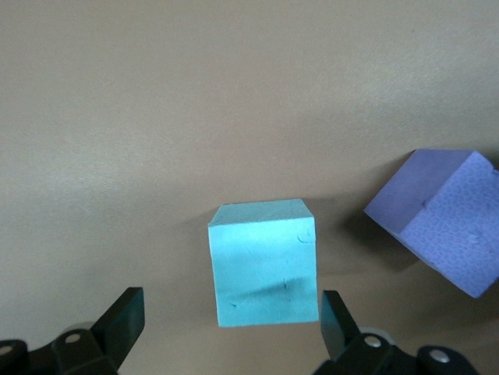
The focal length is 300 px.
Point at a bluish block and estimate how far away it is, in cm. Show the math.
Location: (262, 241)
Edges: (212, 265), (315, 259)
Size in pixels = √((315 - 212)² + (265 - 259)²) = 103 px
Real size ≈ 5.6 cm
Distance from the camera = focal length · real size / size in pixels = 300 · 5.6 / 103 = 16.3 cm
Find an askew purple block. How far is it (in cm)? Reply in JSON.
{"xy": [437, 206], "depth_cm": 15.5}
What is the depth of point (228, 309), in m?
0.170
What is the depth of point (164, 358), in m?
0.243
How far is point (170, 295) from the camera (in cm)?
23.5
